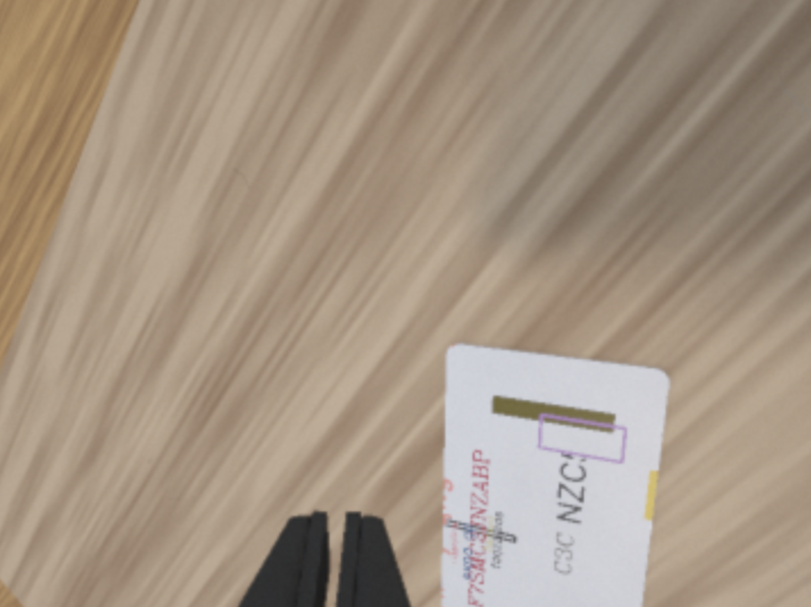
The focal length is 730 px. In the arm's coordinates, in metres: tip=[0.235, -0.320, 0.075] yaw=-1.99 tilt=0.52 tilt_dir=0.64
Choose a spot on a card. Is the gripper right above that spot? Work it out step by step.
Card: pixel (550, 503)
Going straight down, the gripper lands at: (518, 383)
Error right in the image ≈ 0.009 m
Error up in the image ≈ -0.031 m
Image right, in the arm's axes = (cos(yaw), sin(yaw)) = (cos(-1.99), sin(-1.99)) = (-0.407, -0.913)
Image up, in the arm's axes = (-sin(yaw), cos(yaw)) = (0.913, -0.407)
Move = error right × image right + error up × image up = 0.009 × (-0.407, -0.913) + (-0.031) × (0.913, -0.407) = (-0.032, 0.004) m
Goal = tip + move = (0.235, -0.320) + (-0.032, 0.004) = (0.203, -0.316) m
Length of the move = √((-0.032)² + 0.004²) = 0.032 m
Lined up (within 0.02 m)? 0.032 ≥ 0.02, so no
